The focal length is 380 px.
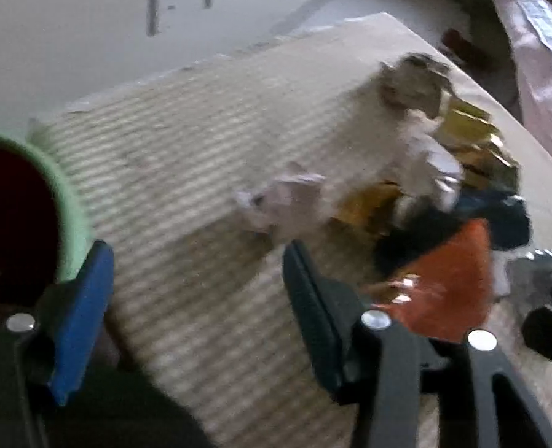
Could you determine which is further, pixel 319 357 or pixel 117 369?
pixel 117 369

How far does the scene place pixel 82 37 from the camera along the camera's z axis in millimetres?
468

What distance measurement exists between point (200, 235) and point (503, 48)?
6.297ft

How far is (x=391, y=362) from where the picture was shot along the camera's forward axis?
72mm

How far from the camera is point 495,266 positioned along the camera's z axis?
0.266 meters

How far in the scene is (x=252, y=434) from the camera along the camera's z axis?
0.207 m

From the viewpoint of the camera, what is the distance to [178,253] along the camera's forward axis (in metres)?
0.255

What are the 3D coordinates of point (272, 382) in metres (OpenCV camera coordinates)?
(0.001, 0.101, 0.227)

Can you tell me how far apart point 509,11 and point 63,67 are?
1347mm

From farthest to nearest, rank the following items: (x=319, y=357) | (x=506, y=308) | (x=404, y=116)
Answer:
1. (x=404, y=116)
2. (x=506, y=308)
3. (x=319, y=357)

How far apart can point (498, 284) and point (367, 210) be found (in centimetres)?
12.6

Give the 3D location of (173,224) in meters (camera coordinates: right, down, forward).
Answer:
(-0.073, 0.001, 0.265)

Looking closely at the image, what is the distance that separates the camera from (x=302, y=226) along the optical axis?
0.918 feet

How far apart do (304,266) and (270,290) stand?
0.155 m

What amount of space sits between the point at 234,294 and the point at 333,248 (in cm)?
8.5

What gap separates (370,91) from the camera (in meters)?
0.403

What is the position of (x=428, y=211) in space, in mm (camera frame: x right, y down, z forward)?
(114, -5, 268)

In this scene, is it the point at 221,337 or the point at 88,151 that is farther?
the point at 88,151

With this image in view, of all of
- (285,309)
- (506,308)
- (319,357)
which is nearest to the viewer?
(319,357)

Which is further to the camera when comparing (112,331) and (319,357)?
(112,331)

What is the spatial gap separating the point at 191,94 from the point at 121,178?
0.389ft

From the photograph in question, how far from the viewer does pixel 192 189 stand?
28.4 centimetres

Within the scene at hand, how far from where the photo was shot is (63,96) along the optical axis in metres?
0.509
